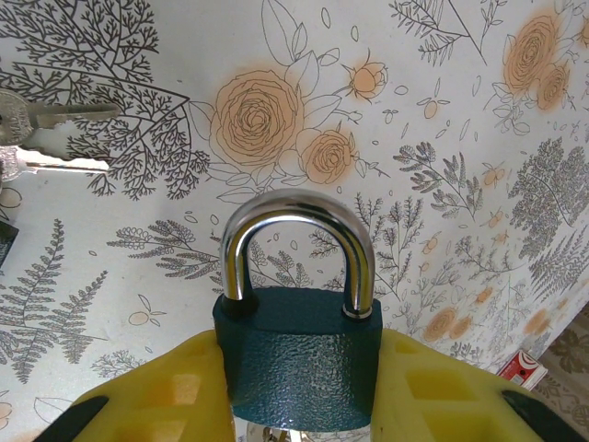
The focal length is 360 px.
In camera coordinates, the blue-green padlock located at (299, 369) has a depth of 80 mm.
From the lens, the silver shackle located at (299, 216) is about 72 mm away.
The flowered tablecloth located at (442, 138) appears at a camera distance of 205 mm.
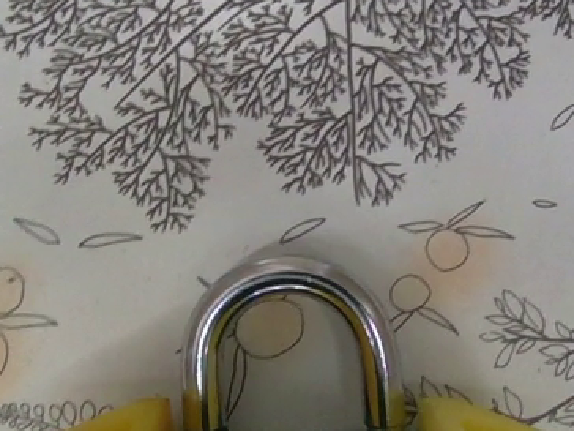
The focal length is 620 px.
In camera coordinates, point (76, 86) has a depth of 101 mm.
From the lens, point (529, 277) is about 96 mm away.
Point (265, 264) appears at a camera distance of 93 mm.
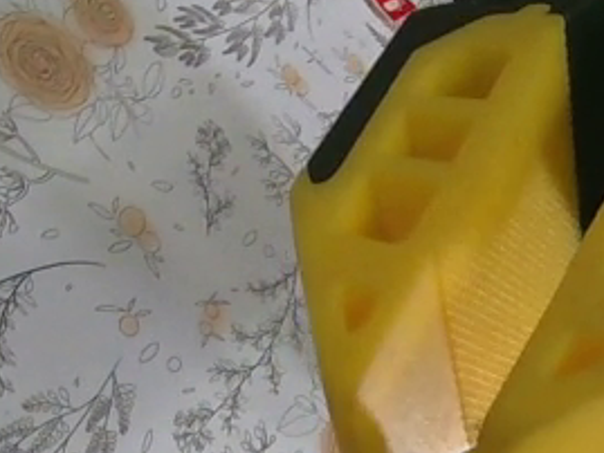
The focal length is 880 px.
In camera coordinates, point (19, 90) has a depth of 345 mm.
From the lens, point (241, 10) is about 451 mm away.
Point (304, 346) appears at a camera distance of 397 mm.
